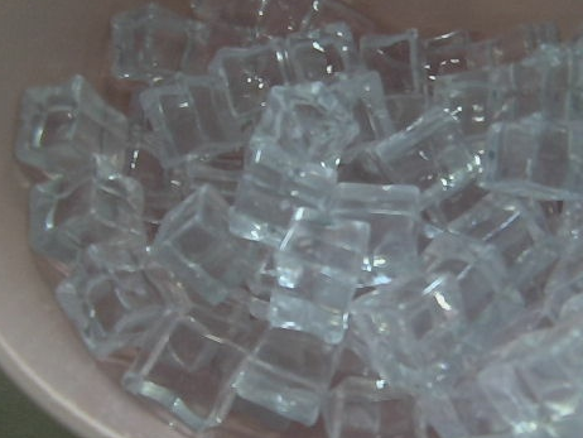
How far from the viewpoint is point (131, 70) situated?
0.621 feet

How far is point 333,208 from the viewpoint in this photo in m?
0.16

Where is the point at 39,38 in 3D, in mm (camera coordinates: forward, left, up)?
(171, 69, 50)

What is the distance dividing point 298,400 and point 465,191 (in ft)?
0.26

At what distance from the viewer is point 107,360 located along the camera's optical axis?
149 millimetres

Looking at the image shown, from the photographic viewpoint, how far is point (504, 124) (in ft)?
0.57

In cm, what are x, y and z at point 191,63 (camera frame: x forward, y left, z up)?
(19.4, 3.2, 5.0)

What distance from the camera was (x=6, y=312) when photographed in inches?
4.90

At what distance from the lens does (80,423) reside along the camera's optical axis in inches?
3.91

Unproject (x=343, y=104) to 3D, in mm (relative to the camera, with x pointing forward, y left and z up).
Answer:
(181, -16, 35)

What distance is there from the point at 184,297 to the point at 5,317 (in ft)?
0.15

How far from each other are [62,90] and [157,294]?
0.06 meters

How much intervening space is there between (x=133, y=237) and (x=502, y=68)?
123 mm

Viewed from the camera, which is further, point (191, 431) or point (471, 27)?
point (471, 27)

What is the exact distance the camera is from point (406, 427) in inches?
5.38

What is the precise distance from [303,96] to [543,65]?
0.238 ft

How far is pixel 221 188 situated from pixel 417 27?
9.5cm

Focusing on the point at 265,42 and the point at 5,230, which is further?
the point at 265,42

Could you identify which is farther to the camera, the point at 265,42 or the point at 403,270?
the point at 265,42

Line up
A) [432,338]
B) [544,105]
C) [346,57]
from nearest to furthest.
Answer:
[432,338] < [544,105] < [346,57]

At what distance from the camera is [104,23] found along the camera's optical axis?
0.19 meters

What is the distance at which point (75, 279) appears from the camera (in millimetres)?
154

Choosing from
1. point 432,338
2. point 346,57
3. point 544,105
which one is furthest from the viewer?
point 346,57
